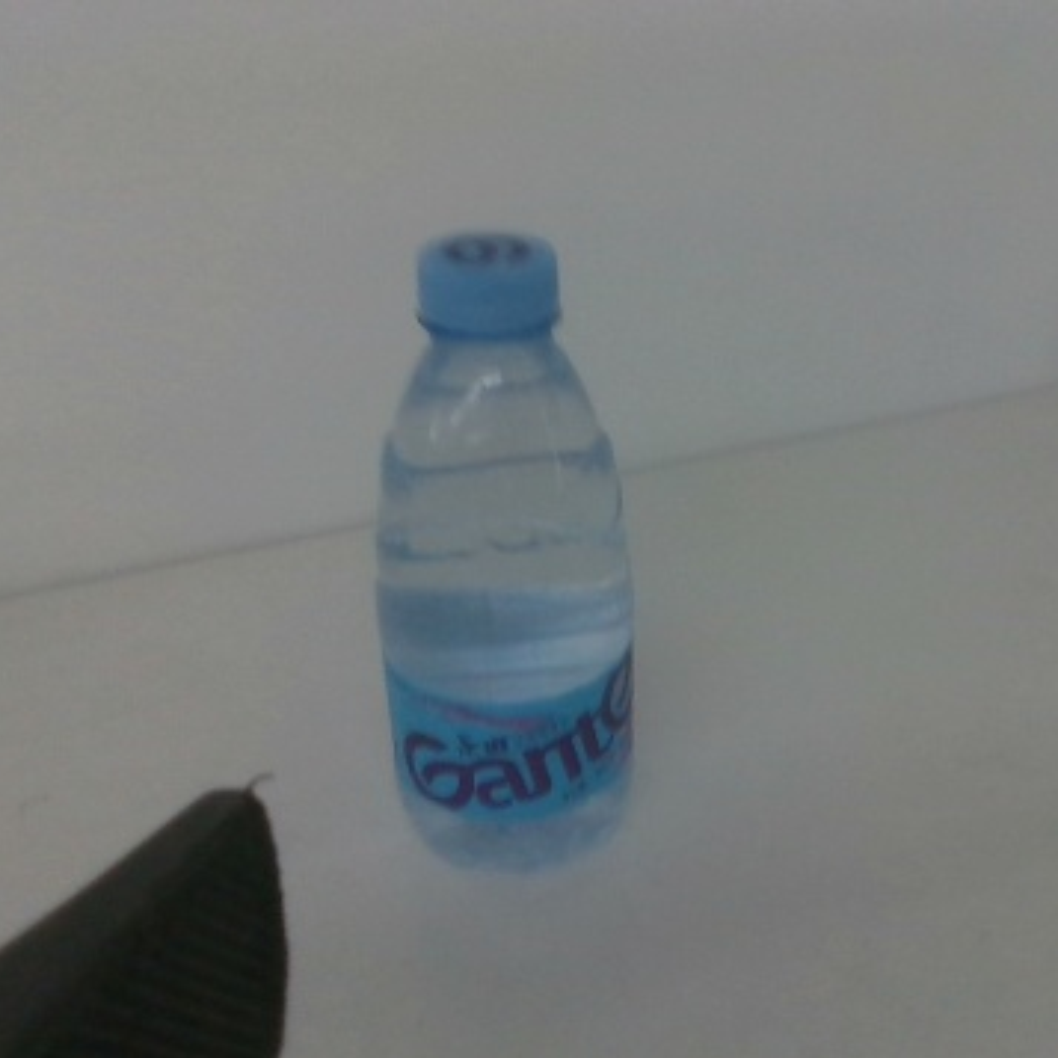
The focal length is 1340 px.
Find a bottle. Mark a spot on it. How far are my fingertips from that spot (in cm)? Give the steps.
Where the fingertips would meet: pixel (696, 863), depth ≈ 11.9 cm
Bottle: pixel (505, 588), depth ≈ 30.7 cm
Ahead = object depth - fingertip depth = 30.7 - 11.9 = 18.8 cm
Right of the fingertips ≈ -3.8 cm
Down from the fingertips ≈ -1.8 cm
Distance = √(ahead² + right² + down²) = √(18.8² + (-3.8)² + (-1.8)²) = 19.3 cm
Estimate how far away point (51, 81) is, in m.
0.400
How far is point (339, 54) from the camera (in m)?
0.428
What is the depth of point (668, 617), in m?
0.460
